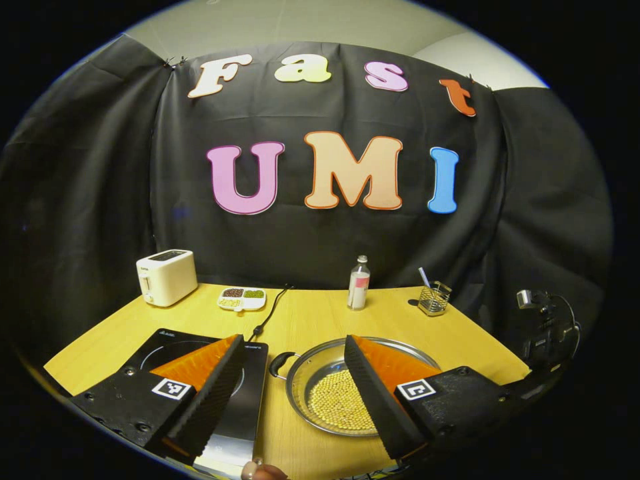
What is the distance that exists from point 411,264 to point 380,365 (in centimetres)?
78.5

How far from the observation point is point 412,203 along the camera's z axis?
759 mm

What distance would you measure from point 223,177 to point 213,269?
42.9 centimetres

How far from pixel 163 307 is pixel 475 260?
1.23 m

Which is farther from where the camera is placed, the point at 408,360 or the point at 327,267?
the point at 327,267

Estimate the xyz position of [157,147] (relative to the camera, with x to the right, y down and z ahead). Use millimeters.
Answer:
(-736, -501, 690)

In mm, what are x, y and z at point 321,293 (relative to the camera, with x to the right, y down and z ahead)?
(6, 223, 770)

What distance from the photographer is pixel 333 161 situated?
71.2 centimetres

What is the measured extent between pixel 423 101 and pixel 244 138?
789 millimetres

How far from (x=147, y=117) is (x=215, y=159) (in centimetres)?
52.9

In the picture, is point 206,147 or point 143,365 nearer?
point 143,365

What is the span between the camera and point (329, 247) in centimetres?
78.7

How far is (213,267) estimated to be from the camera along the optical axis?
799 mm

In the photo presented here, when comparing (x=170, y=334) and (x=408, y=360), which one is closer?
(x=408, y=360)

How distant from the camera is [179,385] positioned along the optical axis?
57mm

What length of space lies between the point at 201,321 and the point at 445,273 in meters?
0.95

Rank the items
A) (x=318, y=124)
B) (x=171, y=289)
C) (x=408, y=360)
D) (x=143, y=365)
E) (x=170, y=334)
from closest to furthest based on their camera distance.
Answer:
(x=408, y=360)
(x=143, y=365)
(x=170, y=334)
(x=171, y=289)
(x=318, y=124)

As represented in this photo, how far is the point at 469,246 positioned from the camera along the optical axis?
780mm

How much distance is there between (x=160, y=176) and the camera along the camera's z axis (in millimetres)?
724

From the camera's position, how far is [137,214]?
663mm

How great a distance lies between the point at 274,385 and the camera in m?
0.31

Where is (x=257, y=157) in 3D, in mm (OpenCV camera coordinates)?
(-222, -349, 707)

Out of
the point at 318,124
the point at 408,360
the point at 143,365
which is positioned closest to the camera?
the point at 408,360
